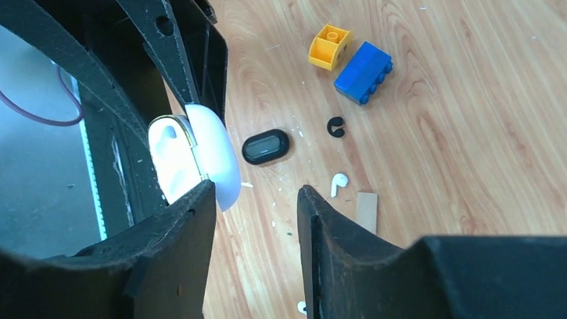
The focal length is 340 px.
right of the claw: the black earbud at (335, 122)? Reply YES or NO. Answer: YES
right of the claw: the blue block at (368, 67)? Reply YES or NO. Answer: YES
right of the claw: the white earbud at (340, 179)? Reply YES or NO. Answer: YES
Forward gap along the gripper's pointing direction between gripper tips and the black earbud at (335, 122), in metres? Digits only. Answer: 0.220
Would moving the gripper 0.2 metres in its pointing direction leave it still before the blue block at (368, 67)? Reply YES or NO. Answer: YES
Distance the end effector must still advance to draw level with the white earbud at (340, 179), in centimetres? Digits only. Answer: 15.7
